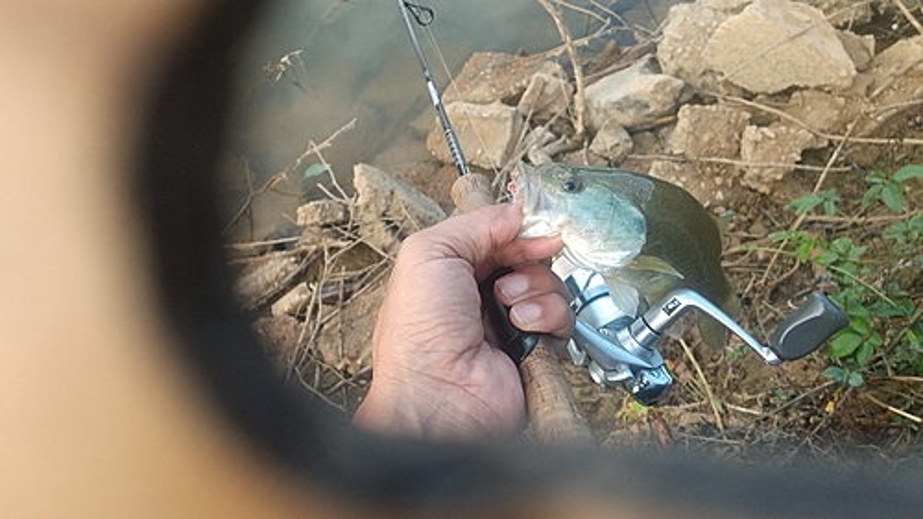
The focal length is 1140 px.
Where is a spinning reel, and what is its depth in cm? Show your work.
Location: (641, 333)
Edge pixels: (575, 333), (844, 325)
Size in pixels = sqrt((844 - 575)**2 + (333 - 325)**2) = 269 px
Actual size ~ 12.7 cm
Distance from the camera = focal length * actual size / size in pixels = 1140 * 12.7 / 269 = 53.8 cm
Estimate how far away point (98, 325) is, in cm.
27.8
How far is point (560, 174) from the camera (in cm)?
57.0
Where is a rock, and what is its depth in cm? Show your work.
Location: (497, 78)
Edge pixels: (445, 89), (560, 65)
Size in pixels = sqrt((560 - 445)**2 + (89 - 65)**2) = 117 px
Actual size ~ 11.3 cm
Distance from the camera = focal length * actual size / size in pixels = 1140 * 11.3 / 117 = 110.1 cm
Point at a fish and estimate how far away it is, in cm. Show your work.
Location: (630, 235)
Edge pixels: (514, 170), (739, 301)
Size in pixels = sqrt((739 - 514)**2 + (301 - 170)**2) = 260 px
Actual size ~ 13.3 cm
Distance from the camera = focal length * actual size / size in pixels = 1140 * 13.3 / 260 = 58.3 cm
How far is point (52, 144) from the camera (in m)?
0.279
